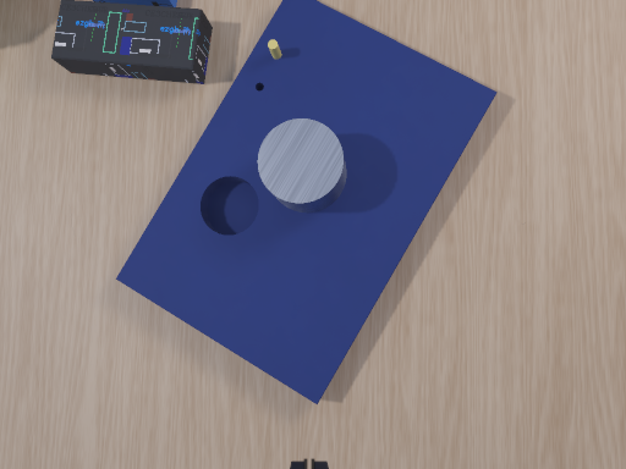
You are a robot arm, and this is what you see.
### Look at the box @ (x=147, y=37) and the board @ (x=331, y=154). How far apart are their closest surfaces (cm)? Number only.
2.3

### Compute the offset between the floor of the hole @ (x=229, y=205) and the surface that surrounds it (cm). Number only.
1.5

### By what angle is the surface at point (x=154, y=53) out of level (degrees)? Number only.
0

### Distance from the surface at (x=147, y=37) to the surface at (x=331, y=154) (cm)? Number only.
14.3

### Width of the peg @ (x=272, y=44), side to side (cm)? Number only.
0.6

